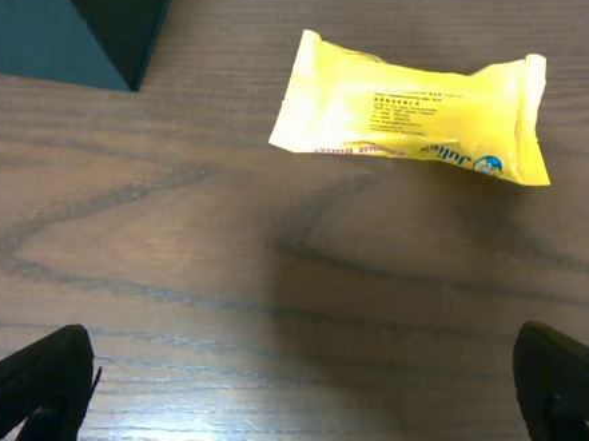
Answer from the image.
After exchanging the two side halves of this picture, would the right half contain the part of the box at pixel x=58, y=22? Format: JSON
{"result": "yes"}
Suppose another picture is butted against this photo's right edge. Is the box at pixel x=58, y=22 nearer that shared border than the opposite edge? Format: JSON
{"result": "no"}
